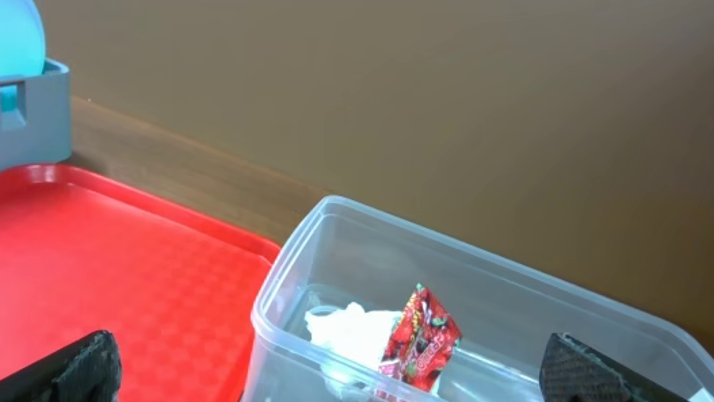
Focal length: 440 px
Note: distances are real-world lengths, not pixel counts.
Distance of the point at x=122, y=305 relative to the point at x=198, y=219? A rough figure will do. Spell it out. one hundred thirty millimetres
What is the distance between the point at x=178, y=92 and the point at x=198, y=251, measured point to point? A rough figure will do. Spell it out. three hundred ten millimetres
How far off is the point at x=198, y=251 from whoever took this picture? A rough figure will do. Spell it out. four hundred six millimetres
